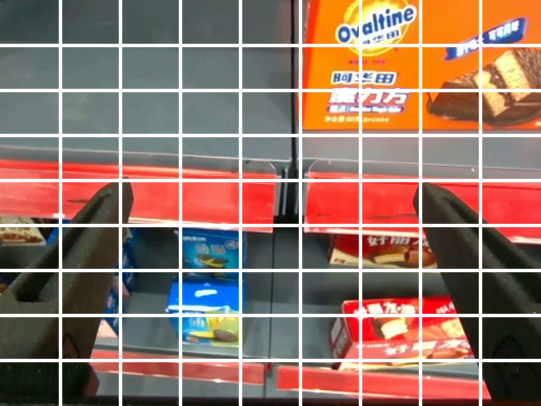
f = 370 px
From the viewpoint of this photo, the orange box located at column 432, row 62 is 21.7 cm away.
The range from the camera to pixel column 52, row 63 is 30.4 cm.
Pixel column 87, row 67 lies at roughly 30.1 cm from the camera.
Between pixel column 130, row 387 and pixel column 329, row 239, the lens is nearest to pixel column 130, row 387.
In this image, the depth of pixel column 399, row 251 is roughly 62.3 cm.
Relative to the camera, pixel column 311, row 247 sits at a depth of 67.9 cm.
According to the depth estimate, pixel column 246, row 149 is 24.2 cm from the camera.
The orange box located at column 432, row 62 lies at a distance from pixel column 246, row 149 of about 12.1 cm.
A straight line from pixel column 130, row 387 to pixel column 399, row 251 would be 48.6 cm long.
